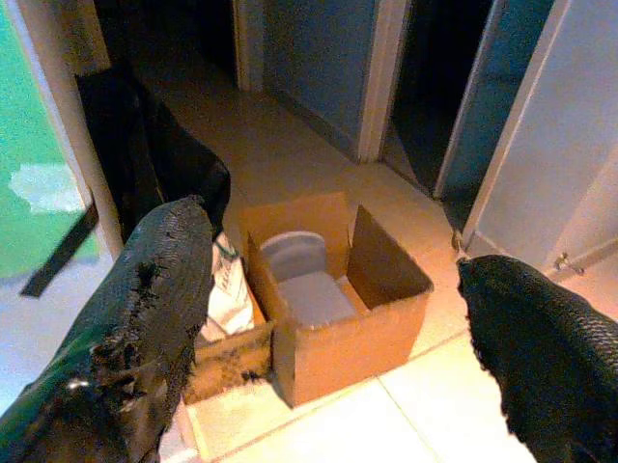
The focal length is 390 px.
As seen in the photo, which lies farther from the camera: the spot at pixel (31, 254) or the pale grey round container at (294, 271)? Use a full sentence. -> Of the spot at pixel (31, 254) and the pale grey round container at (294, 271), the one with the larger depth is the pale grey round container at (294, 271).
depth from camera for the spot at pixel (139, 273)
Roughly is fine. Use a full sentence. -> Looking through the camera, the spot at pixel (139, 273) is about 7 cm away.
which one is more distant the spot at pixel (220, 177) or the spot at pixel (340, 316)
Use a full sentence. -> Checking the spot at pixel (220, 177) against the spot at pixel (340, 316), the farther from the camera turns out to be the spot at pixel (340, 316).
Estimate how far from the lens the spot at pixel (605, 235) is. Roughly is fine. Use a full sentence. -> The spot at pixel (605, 235) sits 106 cm from the camera.
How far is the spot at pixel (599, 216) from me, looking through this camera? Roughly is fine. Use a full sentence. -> The spot at pixel (599, 216) appears at a camera distance of 96 cm.
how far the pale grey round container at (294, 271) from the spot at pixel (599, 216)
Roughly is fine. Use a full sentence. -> The distance separating the pale grey round container at (294, 271) and the spot at pixel (599, 216) is roughly 78 cm.
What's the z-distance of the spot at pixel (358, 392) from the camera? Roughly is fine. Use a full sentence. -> The camera's distance to the spot at pixel (358, 392) comes out to 84 cm.
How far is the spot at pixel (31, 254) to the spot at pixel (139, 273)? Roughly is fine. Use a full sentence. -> The spot at pixel (31, 254) and the spot at pixel (139, 273) sit about 34 cm from each other.
